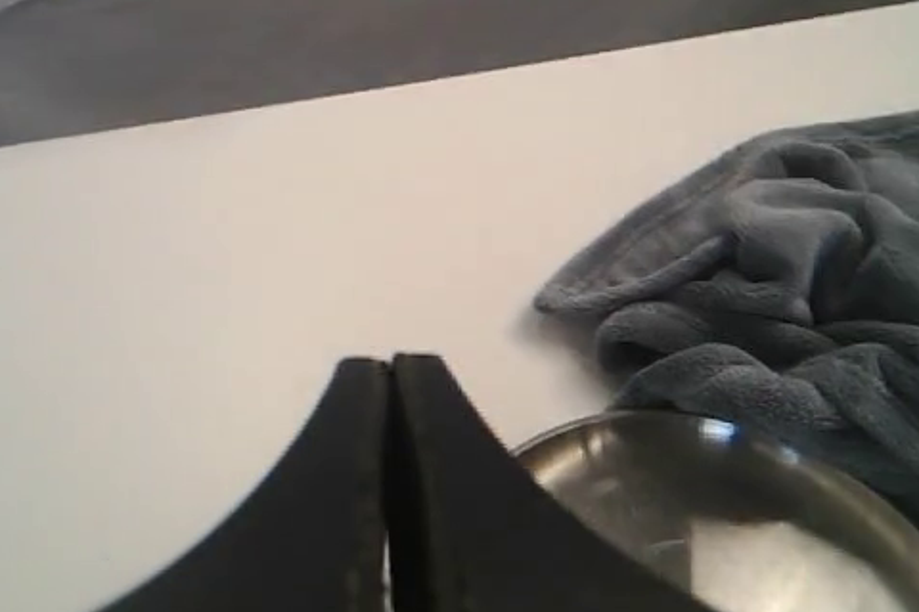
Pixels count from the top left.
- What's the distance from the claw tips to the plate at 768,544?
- 407 millimetres.
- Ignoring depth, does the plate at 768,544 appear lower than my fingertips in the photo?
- Yes.
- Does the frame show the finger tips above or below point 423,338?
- Below.
